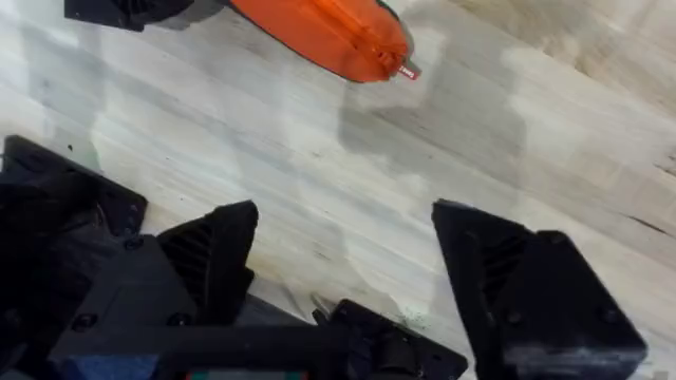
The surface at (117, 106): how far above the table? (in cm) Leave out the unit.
0.0
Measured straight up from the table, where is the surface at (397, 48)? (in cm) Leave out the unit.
6.6
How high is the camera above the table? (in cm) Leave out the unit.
43.6
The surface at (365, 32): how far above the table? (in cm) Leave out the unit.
7.7
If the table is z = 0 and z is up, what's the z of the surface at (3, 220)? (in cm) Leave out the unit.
13.7
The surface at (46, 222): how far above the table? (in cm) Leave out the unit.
9.1
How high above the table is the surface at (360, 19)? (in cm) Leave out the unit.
7.9
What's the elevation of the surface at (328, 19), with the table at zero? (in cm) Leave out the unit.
8.1
